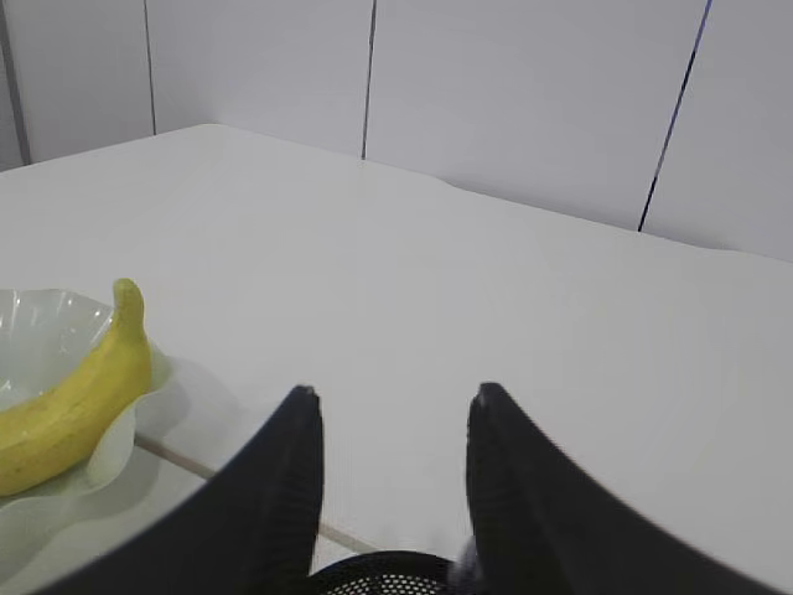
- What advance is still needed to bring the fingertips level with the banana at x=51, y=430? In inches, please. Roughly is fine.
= 6
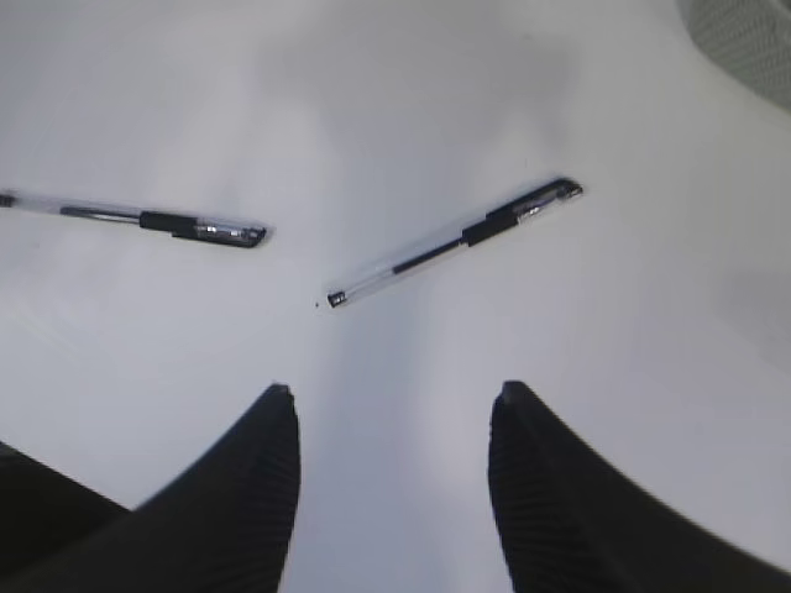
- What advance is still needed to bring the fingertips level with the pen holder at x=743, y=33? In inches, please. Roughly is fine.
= 8
